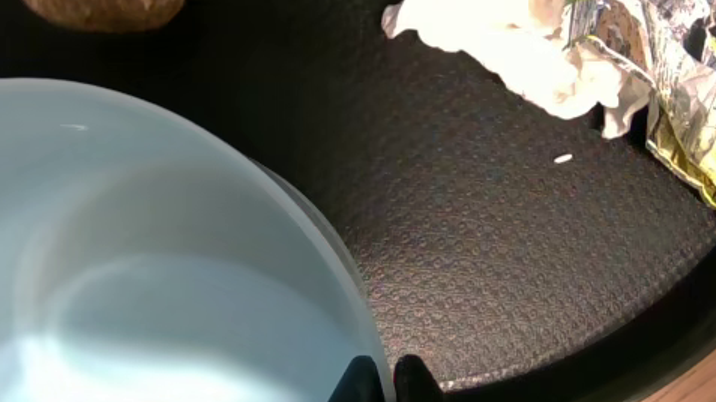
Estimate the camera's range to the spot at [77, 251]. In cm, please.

About 13.3 centimeters.

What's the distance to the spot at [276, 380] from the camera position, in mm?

It's 131 millimeters away.

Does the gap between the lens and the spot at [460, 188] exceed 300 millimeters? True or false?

false

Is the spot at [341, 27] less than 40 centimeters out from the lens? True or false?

true

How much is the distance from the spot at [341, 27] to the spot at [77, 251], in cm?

They're about 10.2 centimeters apart.

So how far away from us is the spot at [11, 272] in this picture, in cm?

Its depth is about 12.7 centimeters.

